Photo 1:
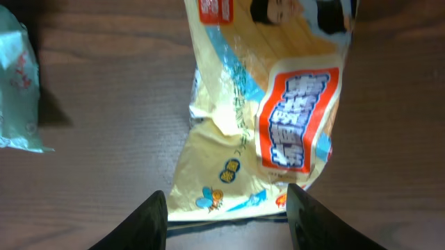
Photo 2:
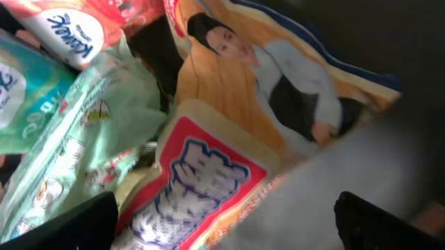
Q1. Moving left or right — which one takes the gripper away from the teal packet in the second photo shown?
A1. Right

